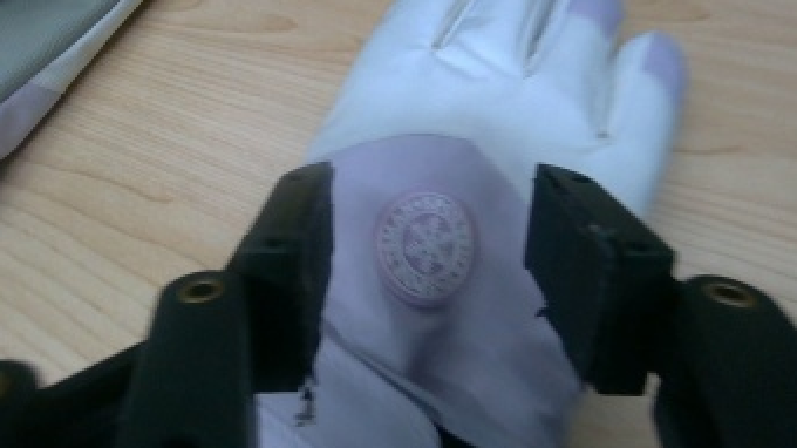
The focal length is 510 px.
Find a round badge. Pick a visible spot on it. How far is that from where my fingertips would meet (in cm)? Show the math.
Where the fingertips would meet: at (421, 212), depth ≈ 11.2 cm
Round badge: at (425, 238), depth ≈ 12.5 cm
Ahead = object depth - fingertip depth = 12.5 - 11.2 = 1.3 cm
Right of the fingertips ≈ 0.2 cm
Down from the fingertips ≈ 0.7 cm
Distance = √(ahead² + right² + down²) = √(1.3² + 0.2² + 0.7²) = 1.5 cm
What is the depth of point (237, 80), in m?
0.214
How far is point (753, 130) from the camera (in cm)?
18.2
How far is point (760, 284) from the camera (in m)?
0.156
